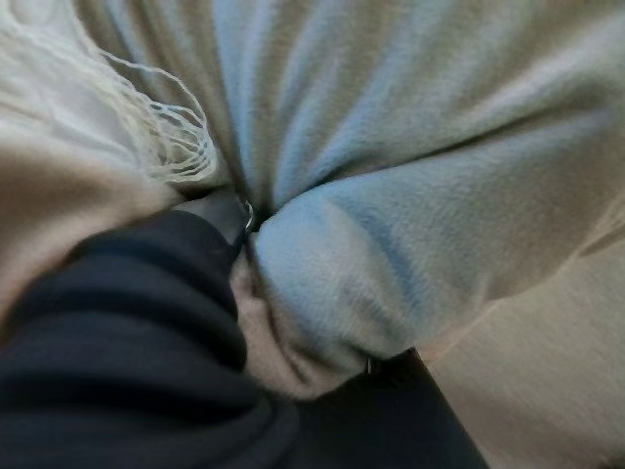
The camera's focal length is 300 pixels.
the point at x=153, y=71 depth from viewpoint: 92 millimetres
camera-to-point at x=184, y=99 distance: 94 millimetres
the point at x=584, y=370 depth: 292 millimetres
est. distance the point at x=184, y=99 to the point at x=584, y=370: 406 millimetres
